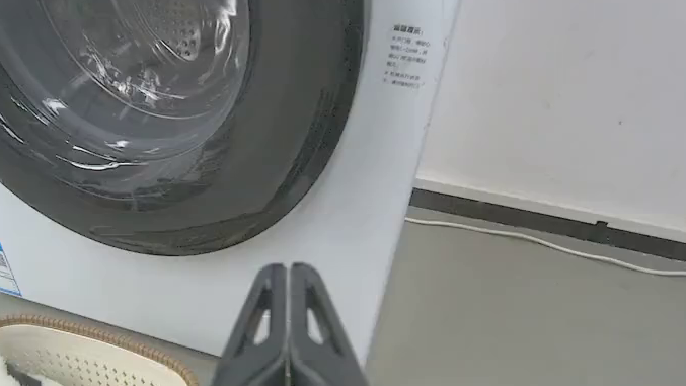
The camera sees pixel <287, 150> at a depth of 17 in.
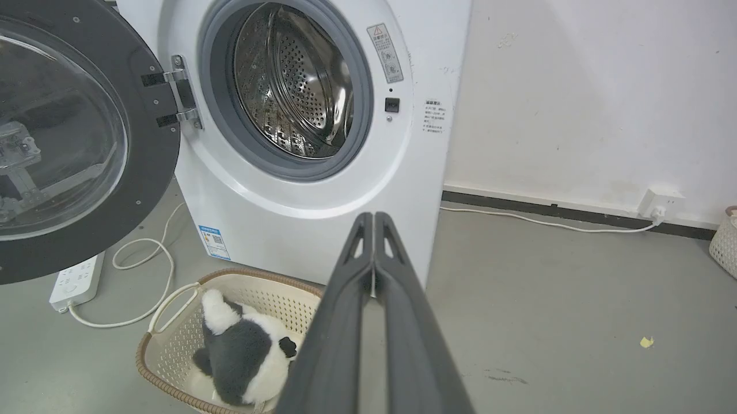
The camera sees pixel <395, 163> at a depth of 19 in.
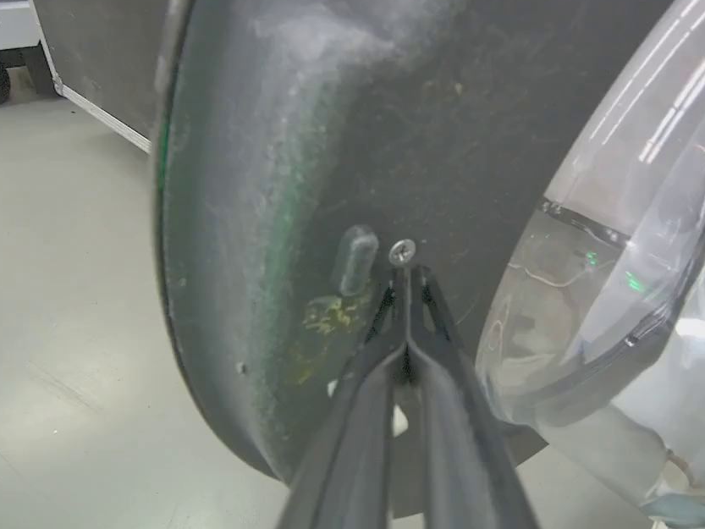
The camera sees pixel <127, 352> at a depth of 30 in.
